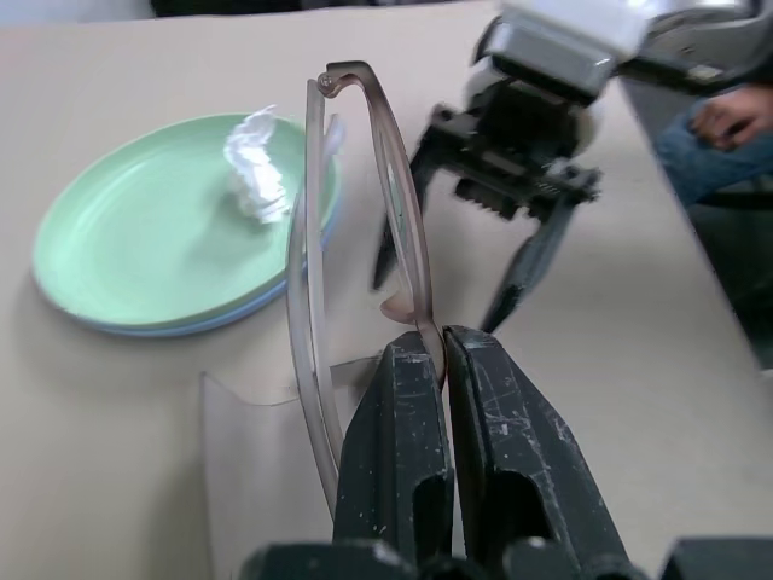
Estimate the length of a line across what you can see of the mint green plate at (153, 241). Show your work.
Real span ≈ 12.7 cm
Edge pixels: (39, 288), (240, 207)
Span in the image = √((240 - 39)² + (288 - 207)²) = 217 px
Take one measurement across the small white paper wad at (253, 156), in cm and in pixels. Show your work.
Real span ≈ 6.6 cm
Edge pixels: (247, 116), (264, 224)
Span in the image = √((264 - 247)² + (224 - 116)²) = 109 px
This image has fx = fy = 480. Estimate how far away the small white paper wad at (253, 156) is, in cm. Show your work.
Depth = focal length · real span / span in the image = 480 · 6.6 / 109 = 29.1 cm
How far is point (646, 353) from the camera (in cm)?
25.9
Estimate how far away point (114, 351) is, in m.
0.277
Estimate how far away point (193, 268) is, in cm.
29.7
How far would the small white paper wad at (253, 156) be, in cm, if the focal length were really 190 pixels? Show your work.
Depth = focal length · real span / span in the image = 190 · 6.6 / 109 = 11.5 cm
